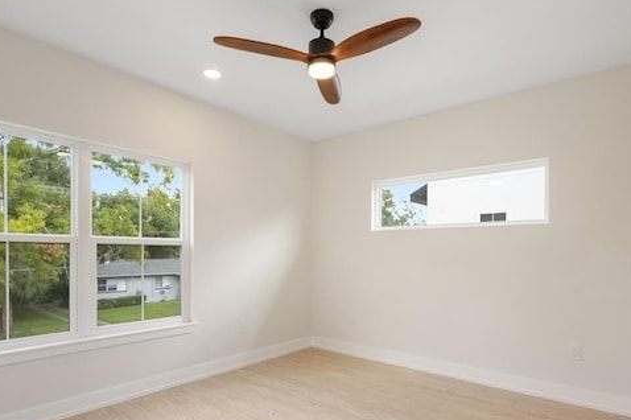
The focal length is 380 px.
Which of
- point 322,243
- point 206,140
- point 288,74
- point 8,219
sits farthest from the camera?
point 322,243

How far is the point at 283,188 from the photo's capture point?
4.79 meters

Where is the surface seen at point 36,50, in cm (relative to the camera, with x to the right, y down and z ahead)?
(-203, -115, 274)

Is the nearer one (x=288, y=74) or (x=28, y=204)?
(x=28, y=204)

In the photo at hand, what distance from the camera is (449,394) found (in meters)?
3.37

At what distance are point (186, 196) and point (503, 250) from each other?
10.2ft

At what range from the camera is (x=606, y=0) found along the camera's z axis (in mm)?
2356

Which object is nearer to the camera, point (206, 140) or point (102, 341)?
point (102, 341)

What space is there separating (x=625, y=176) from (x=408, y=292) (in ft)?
7.01

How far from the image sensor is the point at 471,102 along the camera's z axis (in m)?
3.90

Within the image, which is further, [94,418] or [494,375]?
[494,375]

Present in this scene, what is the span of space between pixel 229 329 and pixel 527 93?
12.1 feet

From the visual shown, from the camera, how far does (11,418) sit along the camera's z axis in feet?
8.05

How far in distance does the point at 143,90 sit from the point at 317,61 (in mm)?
1865

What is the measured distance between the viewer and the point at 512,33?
8.88ft

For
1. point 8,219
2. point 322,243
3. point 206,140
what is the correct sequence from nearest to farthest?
point 8,219
point 206,140
point 322,243

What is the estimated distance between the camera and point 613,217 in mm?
3146

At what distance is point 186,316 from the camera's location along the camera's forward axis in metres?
3.66

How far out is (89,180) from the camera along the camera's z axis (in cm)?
305

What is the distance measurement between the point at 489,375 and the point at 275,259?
2.53 metres

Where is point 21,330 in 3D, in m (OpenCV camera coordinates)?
(-2.11, 0.87, 2.63)

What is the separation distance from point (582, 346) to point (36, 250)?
4360 mm

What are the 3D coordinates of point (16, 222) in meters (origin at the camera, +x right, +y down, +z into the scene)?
(-2.14, 0.09, 2.65)
